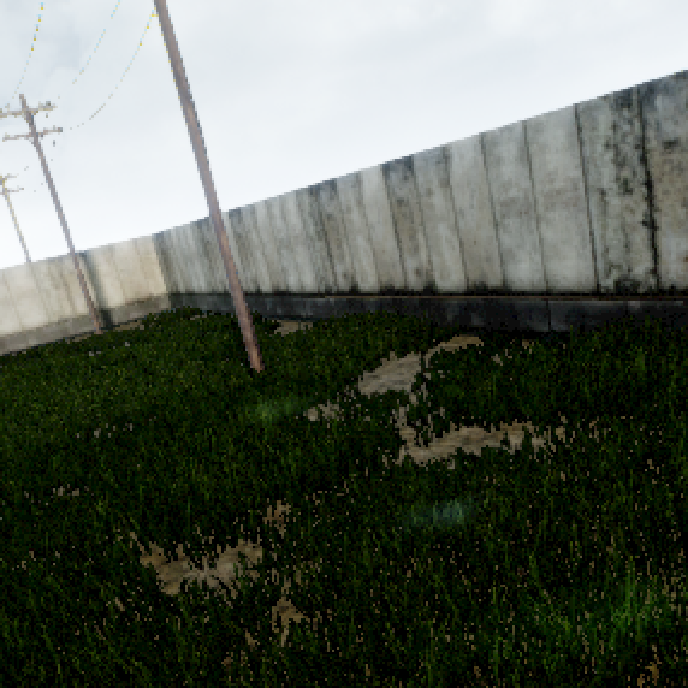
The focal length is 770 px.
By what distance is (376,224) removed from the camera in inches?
738

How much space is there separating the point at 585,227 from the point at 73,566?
9.29 m

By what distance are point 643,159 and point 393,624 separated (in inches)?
336

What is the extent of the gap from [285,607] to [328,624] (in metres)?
1.03

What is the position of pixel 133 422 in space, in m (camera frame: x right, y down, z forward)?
(-4.10, 1.59, 14.94)

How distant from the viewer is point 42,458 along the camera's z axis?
12832mm

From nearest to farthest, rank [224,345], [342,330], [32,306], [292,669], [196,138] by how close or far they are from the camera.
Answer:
[292,669]
[196,138]
[342,330]
[224,345]
[32,306]

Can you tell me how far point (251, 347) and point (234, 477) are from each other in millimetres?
6989

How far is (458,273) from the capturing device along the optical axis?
640 inches

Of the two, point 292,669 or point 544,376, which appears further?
point 544,376

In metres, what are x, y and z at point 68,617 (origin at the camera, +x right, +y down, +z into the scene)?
(-2.41, 2.40, 6.46)

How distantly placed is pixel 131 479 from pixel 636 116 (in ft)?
28.5

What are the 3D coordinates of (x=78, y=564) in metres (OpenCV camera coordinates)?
(-2.85, 2.38, 7.99)

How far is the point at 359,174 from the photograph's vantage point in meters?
18.8

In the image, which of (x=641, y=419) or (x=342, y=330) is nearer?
(x=641, y=419)

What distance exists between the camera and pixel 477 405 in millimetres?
10448

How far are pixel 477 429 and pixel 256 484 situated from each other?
317cm

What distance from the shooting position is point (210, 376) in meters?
16.4

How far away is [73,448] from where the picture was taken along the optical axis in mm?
12452

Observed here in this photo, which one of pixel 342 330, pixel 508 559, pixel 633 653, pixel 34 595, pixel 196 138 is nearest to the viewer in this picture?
pixel 633 653

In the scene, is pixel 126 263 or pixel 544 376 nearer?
pixel 544 376

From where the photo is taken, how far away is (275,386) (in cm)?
1435

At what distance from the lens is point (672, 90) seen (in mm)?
10809
